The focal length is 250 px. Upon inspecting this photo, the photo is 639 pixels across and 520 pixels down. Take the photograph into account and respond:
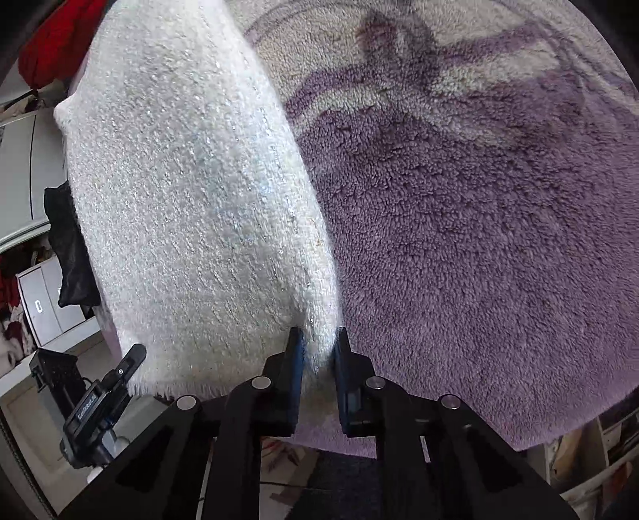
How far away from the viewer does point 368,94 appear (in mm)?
120

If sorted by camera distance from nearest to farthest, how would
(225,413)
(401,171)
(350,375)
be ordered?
1. (225,413)
2. (350,375)
3. (401,171)

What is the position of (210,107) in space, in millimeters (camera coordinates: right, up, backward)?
(-70, 111, -126)

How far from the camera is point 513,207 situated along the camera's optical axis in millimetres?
106

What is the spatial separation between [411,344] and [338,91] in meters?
0.172

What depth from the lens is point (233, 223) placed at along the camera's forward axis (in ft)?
0.479

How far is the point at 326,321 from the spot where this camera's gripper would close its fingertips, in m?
0.012

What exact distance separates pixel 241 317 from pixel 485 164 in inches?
7.30

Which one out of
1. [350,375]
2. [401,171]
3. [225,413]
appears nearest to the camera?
[225,413]

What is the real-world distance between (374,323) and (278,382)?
0.089 m

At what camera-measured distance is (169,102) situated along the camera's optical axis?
134 millimetres

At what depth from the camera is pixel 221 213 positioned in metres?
0.148

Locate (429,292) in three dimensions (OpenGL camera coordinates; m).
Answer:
(0.071, -0.012, -0.139)

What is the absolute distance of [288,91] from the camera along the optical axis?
13.8 cm

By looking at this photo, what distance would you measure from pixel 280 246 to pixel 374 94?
112 millimetres

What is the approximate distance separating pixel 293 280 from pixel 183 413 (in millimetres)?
92

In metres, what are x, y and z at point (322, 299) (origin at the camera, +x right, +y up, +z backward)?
(0.005, -0.014, -0.136)

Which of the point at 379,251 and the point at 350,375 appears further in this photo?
the point at 379,251

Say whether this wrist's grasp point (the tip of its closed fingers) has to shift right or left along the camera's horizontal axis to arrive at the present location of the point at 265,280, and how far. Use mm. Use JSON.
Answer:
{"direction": "left", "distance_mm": 31}

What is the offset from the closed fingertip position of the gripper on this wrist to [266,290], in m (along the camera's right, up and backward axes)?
(-0.031, 0.026, -0.019)

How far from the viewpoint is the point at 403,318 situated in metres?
0.148

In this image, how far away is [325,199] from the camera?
0.152 metres

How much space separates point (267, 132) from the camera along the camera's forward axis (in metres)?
0.132

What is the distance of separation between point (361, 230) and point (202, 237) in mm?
107

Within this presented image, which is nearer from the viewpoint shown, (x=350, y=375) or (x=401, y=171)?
(x=350, y=375)

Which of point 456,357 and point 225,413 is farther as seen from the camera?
point 456,357

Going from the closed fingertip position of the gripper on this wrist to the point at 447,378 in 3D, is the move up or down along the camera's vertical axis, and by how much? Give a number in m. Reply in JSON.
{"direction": "down", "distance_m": 0.036}
